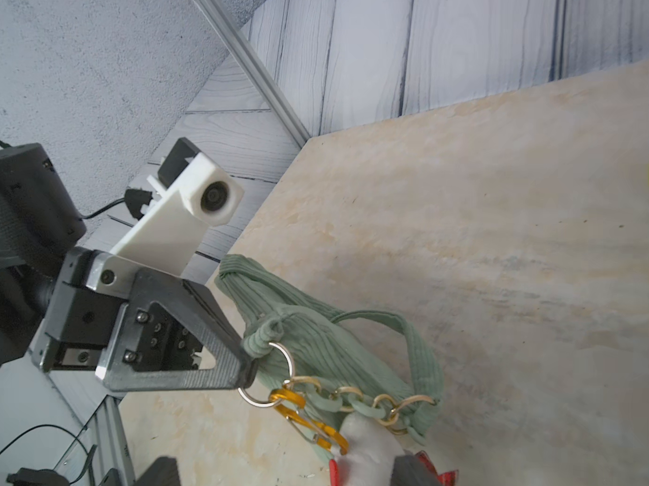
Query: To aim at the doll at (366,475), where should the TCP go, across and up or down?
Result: right by 0.037 metres; down by 0.049 metres
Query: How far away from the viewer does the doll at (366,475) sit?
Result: 0.143 metres
